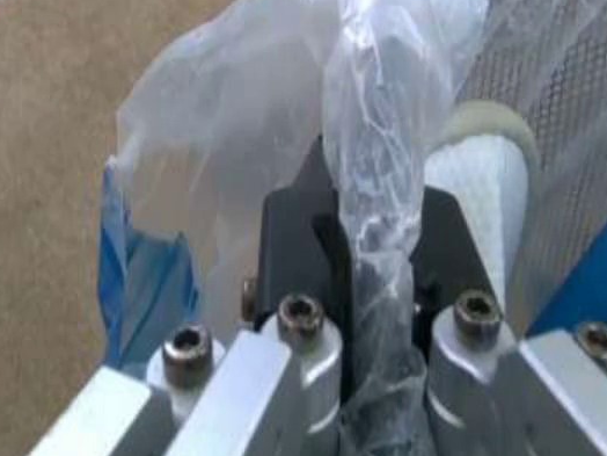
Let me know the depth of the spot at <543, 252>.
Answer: ~21.1 centimeters
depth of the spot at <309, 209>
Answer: ~11.9 centimeters
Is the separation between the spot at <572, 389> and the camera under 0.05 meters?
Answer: no
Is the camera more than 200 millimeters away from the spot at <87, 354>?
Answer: yes
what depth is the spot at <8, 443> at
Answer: ~45.9 centimeters
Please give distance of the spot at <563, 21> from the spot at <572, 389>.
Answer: ~12.9 centimeters
